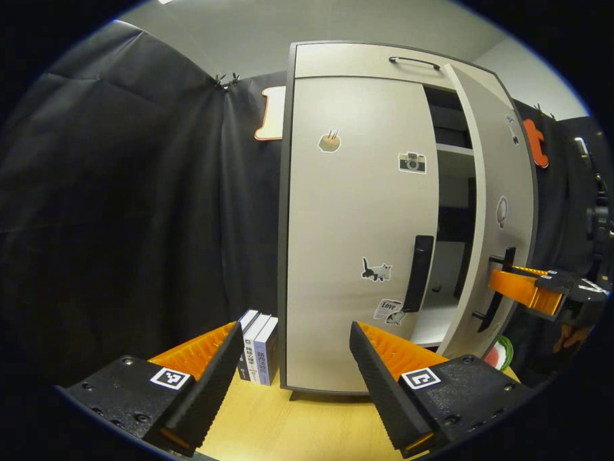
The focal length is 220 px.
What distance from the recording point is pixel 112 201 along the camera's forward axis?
0.36m

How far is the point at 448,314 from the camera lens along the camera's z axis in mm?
474

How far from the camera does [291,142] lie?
1.090ft

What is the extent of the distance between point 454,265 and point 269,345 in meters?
0.63

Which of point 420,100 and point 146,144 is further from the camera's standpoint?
point 146,144

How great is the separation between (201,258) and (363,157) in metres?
0.68

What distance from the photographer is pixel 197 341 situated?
0.332 feet

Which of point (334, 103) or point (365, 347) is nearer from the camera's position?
point (365, 347)

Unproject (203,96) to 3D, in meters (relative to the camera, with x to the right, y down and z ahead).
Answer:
(-0.408, -0.611, 0.637)

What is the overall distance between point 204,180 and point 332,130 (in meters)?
0.60

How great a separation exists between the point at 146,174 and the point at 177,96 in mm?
341

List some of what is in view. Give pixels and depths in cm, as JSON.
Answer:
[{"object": "dark vertical handle", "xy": [418, 273], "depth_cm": 29.2}]

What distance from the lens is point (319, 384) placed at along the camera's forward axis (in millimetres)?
394

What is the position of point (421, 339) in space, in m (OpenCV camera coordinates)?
(0.265, 0.280, 0.386)

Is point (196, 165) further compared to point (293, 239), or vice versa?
point (196, 165)

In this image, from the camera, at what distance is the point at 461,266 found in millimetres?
570

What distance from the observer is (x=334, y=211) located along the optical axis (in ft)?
1.10

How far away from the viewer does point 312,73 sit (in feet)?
1.02
